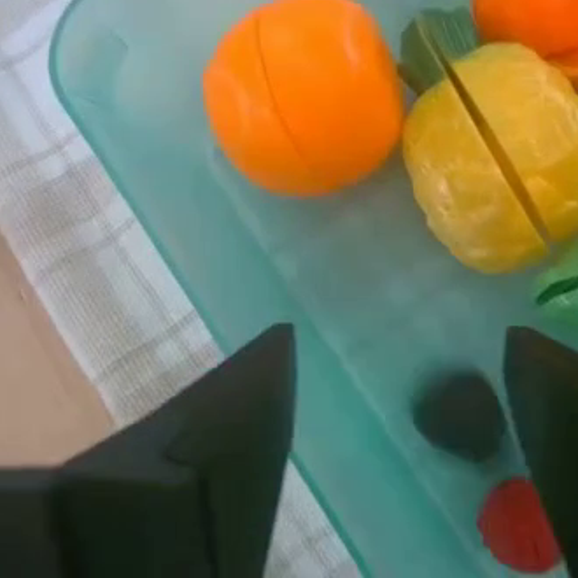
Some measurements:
(1) If objects were handed over in order from the top of the image to the bottom, which of the small red plastic toy strawberry at pixel column 515, row 526 or the orange at pixel column 300, row 86 would be handed over first?
Solution: The orange
(2) After swapping the positions of the small red plastic toy strawberry at pixel column 515, row 526 and the orange at pixel column 300, row 86 in an editor, which side of the orange at pixel column 300, row 86 is the small red plastic toy strawberry at pixel column 515, row 526 on, left or right?
Solution: Left
(3) Going left to right through the image, is the small red plastic toy strawberry at pixel column 515, row 526 the first of the orange at pixel column 300, row 86 and the small red plastic toy strawberry at pixel column 515, row 526 you would count?
Solution: No
(4) Pulling a blind down over this picture from the top, which disappears first: the orange at pixel column 300, row 86 or the small red plastic toy strawberry at pixel column 515, row 526?
Solution: The orange
